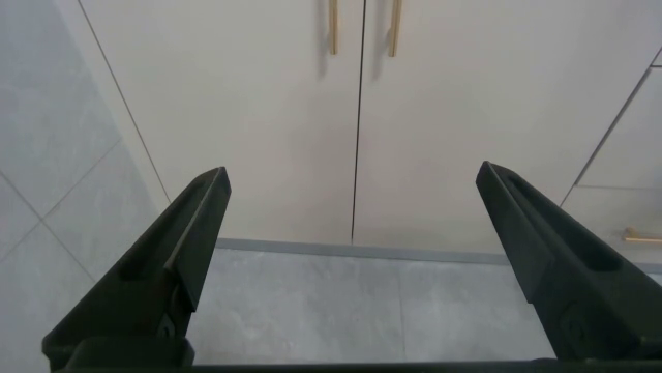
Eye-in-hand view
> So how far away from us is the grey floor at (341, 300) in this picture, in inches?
It's 30.4 inches away.
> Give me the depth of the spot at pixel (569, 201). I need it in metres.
Depth: 0.629 metres.
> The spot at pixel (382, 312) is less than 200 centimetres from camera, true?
yes
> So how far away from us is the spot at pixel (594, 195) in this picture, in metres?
0.615 metres, roughly.
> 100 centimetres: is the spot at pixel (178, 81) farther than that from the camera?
no
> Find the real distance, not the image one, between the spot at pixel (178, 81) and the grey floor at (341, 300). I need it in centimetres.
Approximately 56.4 centimetres.
